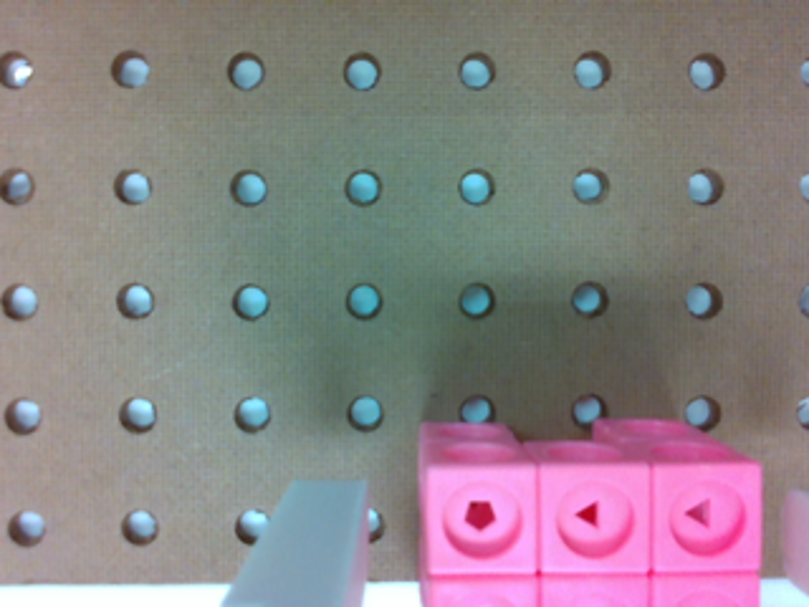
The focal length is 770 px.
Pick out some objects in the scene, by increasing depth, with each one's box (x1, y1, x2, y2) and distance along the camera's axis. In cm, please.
1. pink plastic cube: [420, 440, 536, 577]; 13.6 cm
2. pink plastic cube: [526, 440, 650, 574]; 13.7 cm
3. pink plastic cube: [624, 440, 761, 572]; 13.8 cm
4. pink plastic cube: [592, 417, 718, 443]; 16.9 cm

